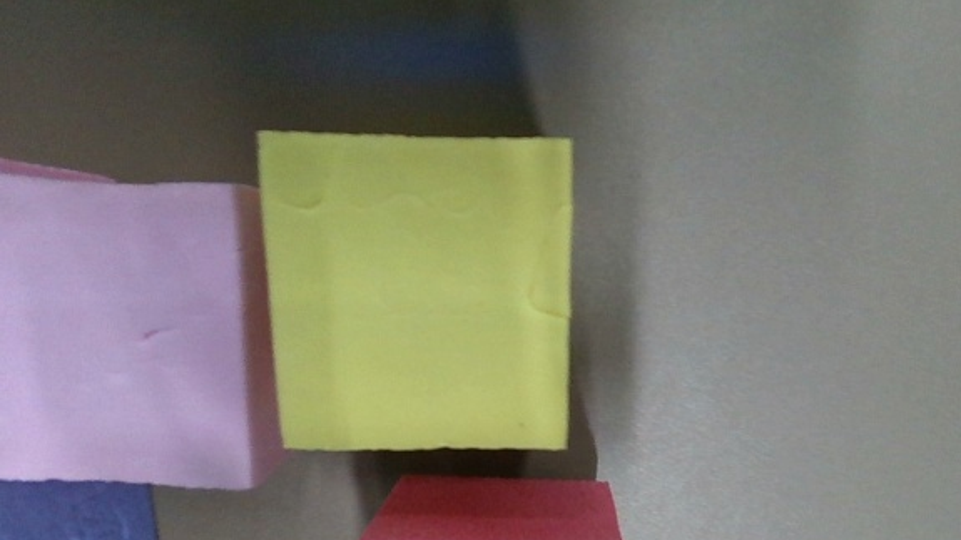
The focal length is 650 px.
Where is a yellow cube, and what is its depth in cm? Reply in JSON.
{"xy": [422, 306], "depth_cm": 12.9}
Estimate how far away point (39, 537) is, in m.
0.152
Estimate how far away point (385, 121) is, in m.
0.179
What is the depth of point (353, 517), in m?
0.199
